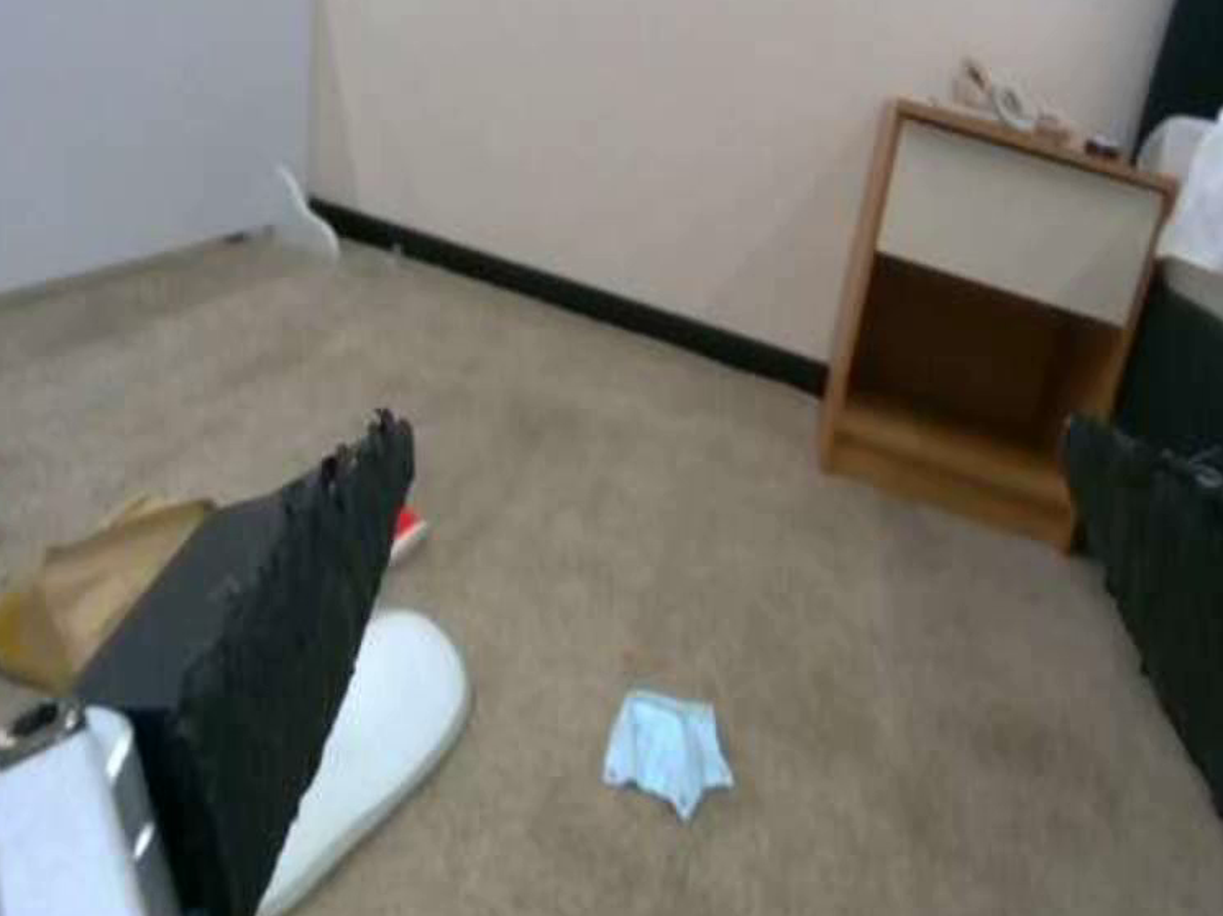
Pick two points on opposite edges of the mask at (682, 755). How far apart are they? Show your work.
Actual size ~ 11.2 cm
Endpoints: (612, 726), (733, 777)
Apparent size = sqrt((733 - 612)**2 + (777 - 726)**2) = 131 px
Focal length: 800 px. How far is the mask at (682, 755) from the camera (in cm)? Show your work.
Depth = focal length * actual size / apparent size = 800 * 11.2 / 131 = 68.4 cm
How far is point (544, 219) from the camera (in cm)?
159.0
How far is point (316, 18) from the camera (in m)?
1.579
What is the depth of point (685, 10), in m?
1.454
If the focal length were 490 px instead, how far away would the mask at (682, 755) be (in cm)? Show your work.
Depth = focal length * actual size / apparent size = 490 * 11.2 / 131 = 41.9 cm
